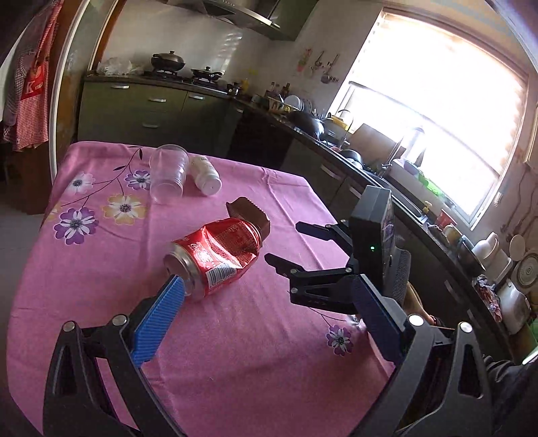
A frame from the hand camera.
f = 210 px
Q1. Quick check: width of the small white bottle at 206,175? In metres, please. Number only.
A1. 0.046

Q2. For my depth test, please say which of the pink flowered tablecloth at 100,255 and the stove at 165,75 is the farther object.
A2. stove

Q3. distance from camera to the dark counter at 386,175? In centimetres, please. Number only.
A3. 117.2

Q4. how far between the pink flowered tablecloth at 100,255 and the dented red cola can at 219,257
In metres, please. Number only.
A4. 0.149

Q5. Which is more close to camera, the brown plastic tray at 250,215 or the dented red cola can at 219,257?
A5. dented red cola can

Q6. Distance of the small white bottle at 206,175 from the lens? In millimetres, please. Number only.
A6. 351

